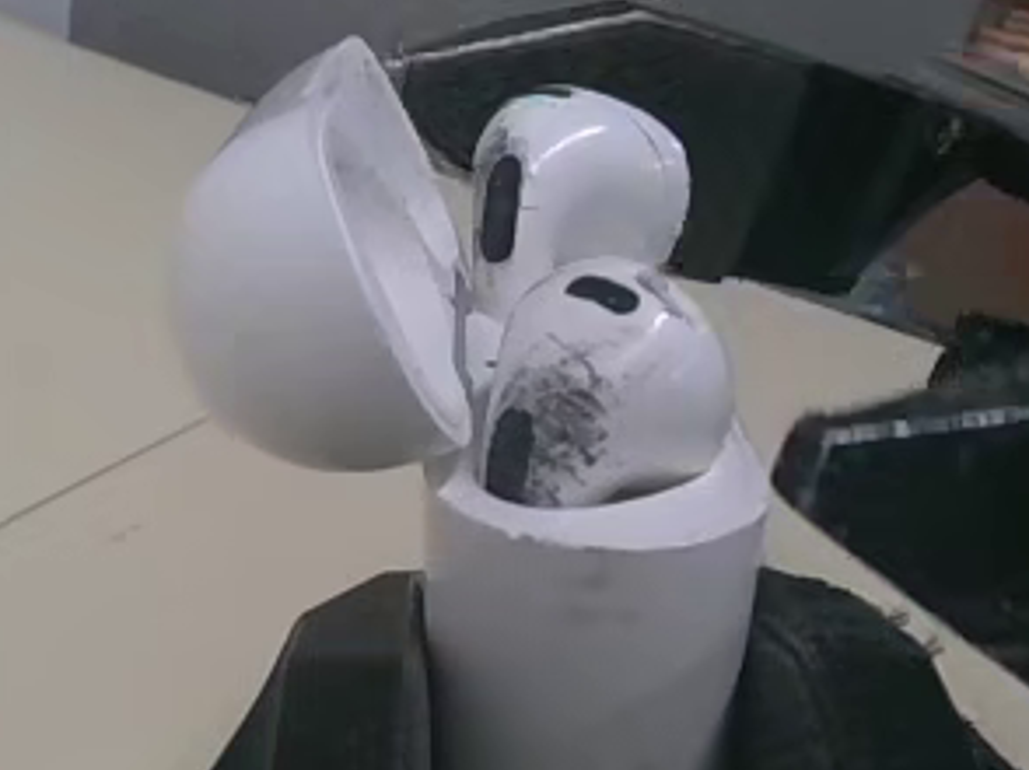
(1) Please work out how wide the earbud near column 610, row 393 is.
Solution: 1.3cm.
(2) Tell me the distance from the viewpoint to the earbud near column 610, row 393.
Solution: 7.3cm.
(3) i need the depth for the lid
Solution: 7.1cm.
